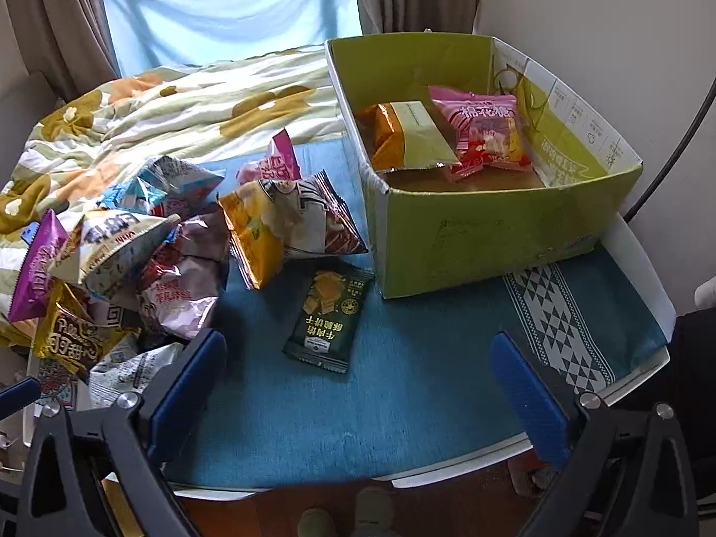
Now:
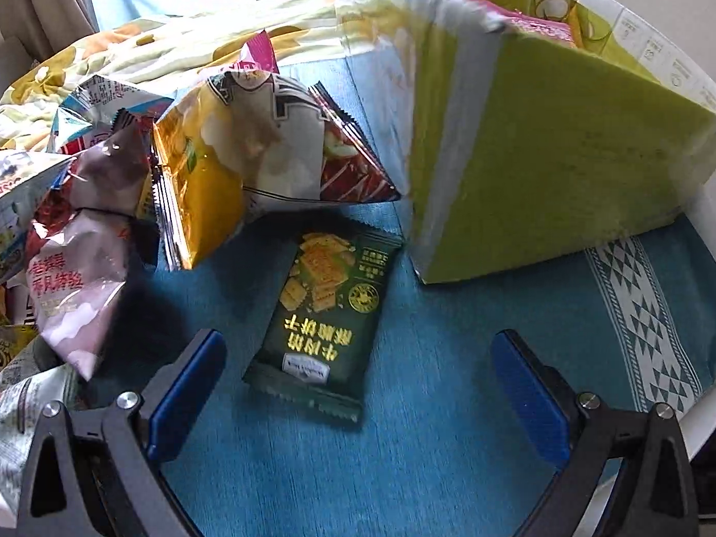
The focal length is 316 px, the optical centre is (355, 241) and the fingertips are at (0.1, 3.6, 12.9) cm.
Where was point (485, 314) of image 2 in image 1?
[424, 316]
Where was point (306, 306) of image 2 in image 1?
[318, 311]
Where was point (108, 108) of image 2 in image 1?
[177, 181]
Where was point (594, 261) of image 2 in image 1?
[510, 283]
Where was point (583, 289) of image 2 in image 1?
[499, 302]
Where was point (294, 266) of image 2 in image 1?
[310, 290]
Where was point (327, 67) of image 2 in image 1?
[329, 148]
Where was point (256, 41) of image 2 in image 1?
[279, 138]
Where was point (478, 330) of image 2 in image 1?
[418, 325]
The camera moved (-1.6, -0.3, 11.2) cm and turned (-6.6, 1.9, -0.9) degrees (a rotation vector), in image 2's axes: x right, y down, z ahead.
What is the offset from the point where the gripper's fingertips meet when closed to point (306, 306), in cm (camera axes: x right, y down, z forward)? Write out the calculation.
In image 1: (318, 311)
Lens distortion: small
With the camera's turn undone = (318, 311) rotated by (6.6, -1.9, 0.9) degrees = (307, 273)
Parallax in y = 273 - 306 = -33 px
Pixels from centre = 273 - 241 = 32 px
Depth = (focal length · move down - pixels from centre · move ahead) / parallax = (316 · (-0.3) - 32 · 11.2) / (-33) = (-94.8 - 358.4) / (-33) = -453.2 / (-33) = 13.7 cm
Right of the camera = (x - centre x) · depth / focal length = (306 - 355) · 13.7 / 316 = -2.1 cm
Down from the camera = (y - centre y) · depth / focal length = (306 - 241) · 13.7 / 316 = 2.8 cm
Offset = (right, down, depth) - fingertips = (-2.1, 2.8, 13.7) - (0.1, 3.6, 12.9) = (-2.2, -0.8, 0.8) cm
Is that point where the fingertips would close? maybe
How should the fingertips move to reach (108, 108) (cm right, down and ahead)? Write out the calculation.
In image 1: (177, 181)
Lens distortion: too large to triangulate
Depth ≈ 16.4 cm
Right of the camera ≈ -18.2 cm
Down from the camera ≈ -9.9 cm
Offset = (right, down, depth) - fingertips = (-18.2, -9.9, 16.4) - (0.1, 3.6, 12.9) = (-18.3, -13.5, 3.5) cm
Is that point where the fingertips would close? no
